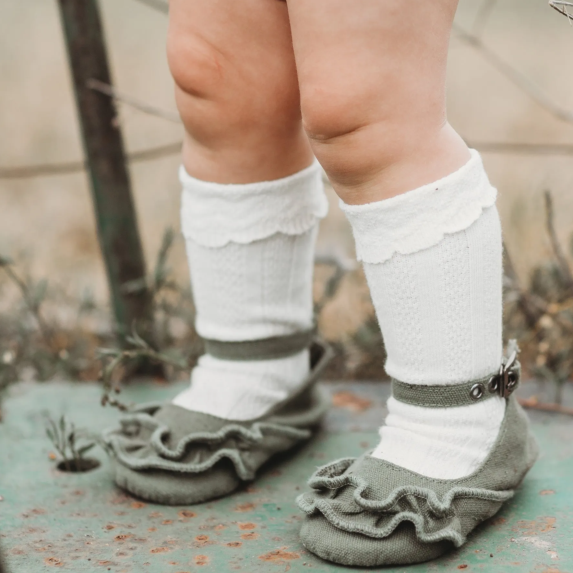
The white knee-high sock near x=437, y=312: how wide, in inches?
approx. 2.3 inches
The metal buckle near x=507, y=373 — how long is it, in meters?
approx. 0.028 meters
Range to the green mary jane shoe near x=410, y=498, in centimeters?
approx. 63.6 centimeters
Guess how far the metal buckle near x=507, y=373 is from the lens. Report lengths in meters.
approx. 0.674 meters
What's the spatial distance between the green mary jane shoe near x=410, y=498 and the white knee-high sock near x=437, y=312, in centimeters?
approx. 8.6 centimeters
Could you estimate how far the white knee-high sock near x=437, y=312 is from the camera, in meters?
approx. 0.641 meters
